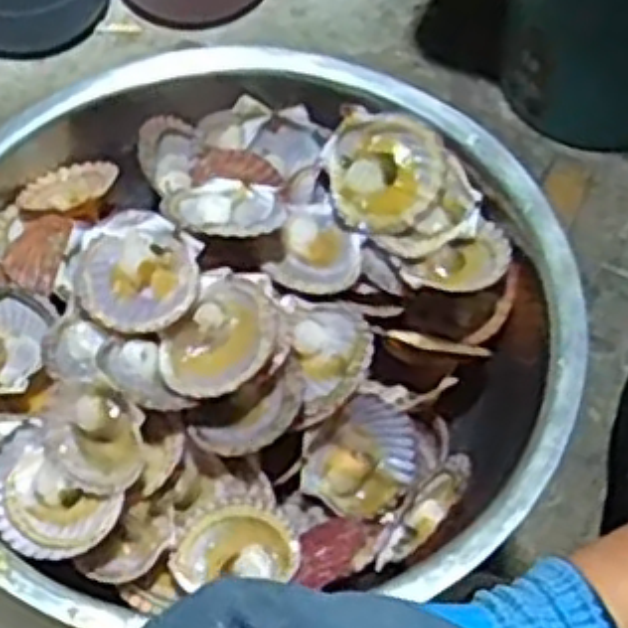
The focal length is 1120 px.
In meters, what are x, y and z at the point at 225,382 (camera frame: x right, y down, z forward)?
(-0.045, 0.035, 0.566)

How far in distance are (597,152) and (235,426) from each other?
69.5cm

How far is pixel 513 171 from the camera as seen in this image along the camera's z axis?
67.6 centimetres

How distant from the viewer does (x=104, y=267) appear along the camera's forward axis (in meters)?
0.609

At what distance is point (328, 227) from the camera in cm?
66.8

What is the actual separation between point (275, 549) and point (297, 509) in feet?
0.187

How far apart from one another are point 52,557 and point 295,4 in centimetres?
84.5

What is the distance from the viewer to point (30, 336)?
2.066 ft

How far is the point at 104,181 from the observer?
27.45 inches

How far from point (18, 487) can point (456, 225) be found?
0.972ft

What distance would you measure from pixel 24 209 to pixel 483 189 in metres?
0.277

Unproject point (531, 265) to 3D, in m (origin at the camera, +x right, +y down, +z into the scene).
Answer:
(0.123, -0.027, 0.667)

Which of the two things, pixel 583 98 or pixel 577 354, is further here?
pixel 583 98

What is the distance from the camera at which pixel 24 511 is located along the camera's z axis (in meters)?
0.566

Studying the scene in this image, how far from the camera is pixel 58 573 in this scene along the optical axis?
0.545 m

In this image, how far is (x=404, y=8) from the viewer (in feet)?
4.136

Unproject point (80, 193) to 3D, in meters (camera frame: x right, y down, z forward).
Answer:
(-0.143, -0.073, 0.684)

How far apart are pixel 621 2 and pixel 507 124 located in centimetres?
20.0

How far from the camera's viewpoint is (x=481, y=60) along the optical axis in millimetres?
1181
